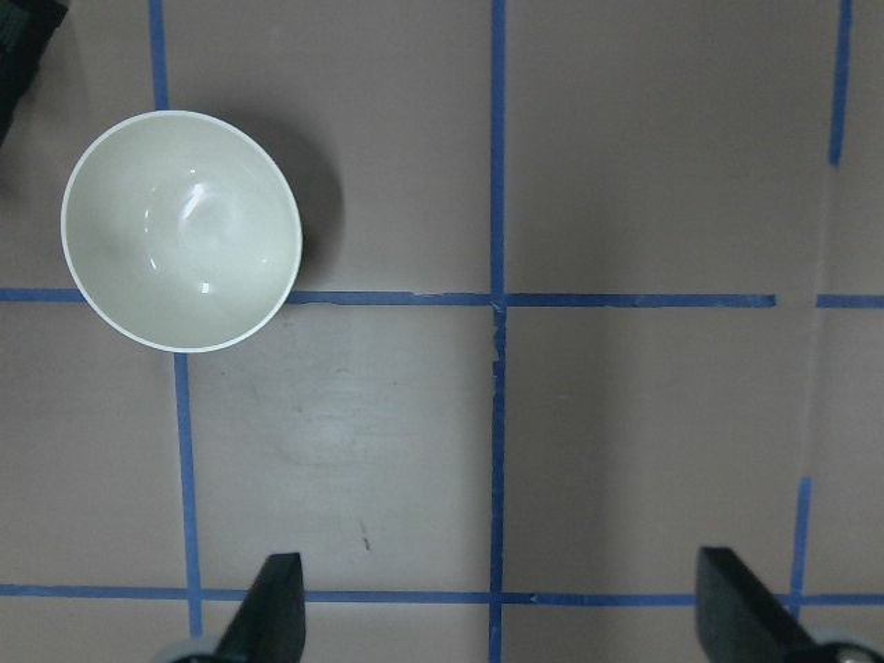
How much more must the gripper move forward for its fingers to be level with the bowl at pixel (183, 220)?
The bowl at pixel (183, 220): 31.7 cm.

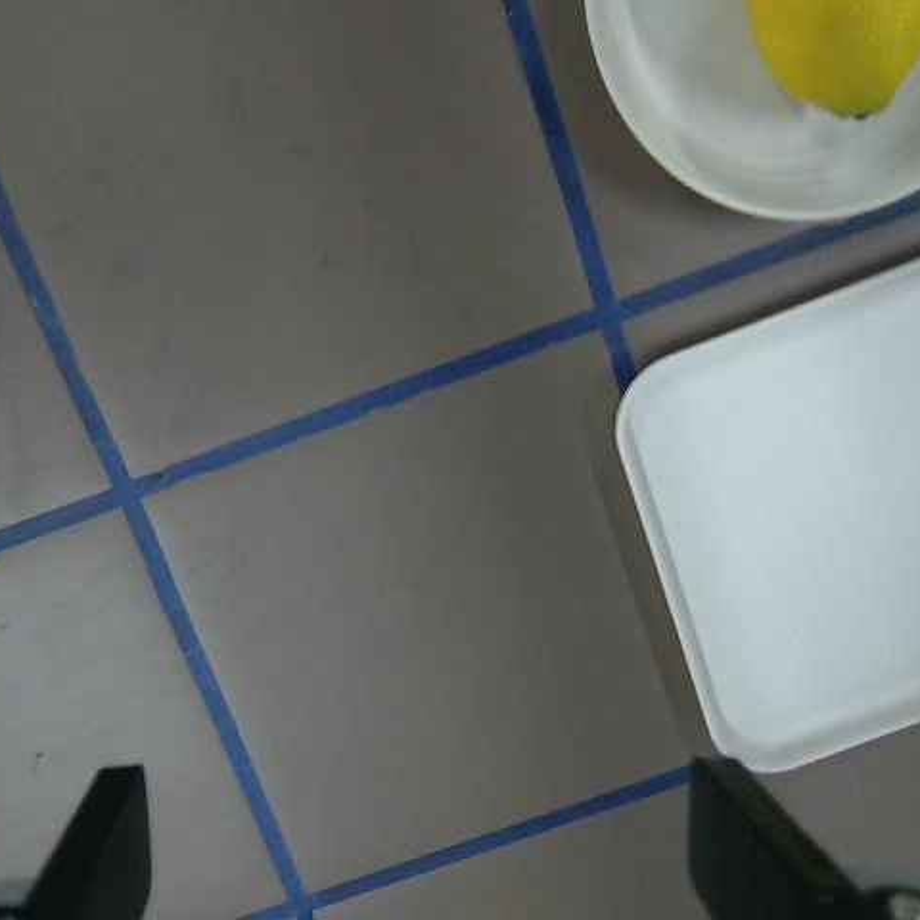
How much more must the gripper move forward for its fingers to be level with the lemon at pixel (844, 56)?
The lemon at pixel (844, 56): 19.5 cm.

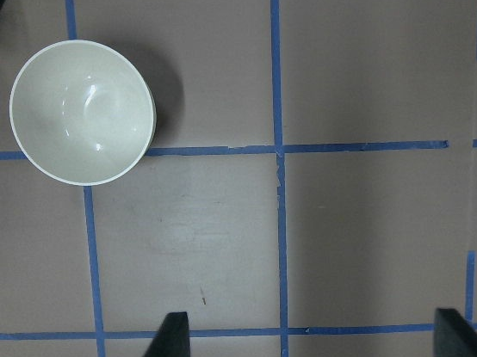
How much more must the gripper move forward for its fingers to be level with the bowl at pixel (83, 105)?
The bowl at pixel (83, 105): 33.1 cm.

